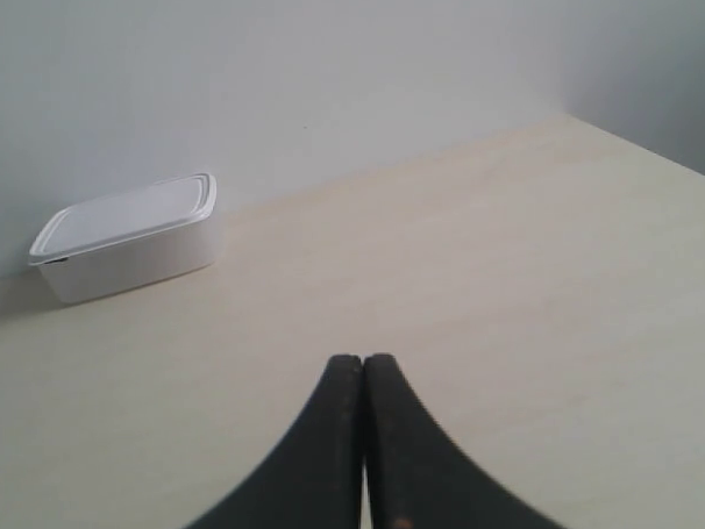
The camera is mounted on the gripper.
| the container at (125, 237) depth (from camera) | 56.4 cm |
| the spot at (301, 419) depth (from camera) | 9.1 cm |
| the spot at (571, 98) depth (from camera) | 71.2 cm |
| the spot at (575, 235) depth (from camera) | 49.8 cm |
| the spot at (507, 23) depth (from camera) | 64.3 cm |
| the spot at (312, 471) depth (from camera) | 7.7 cm |
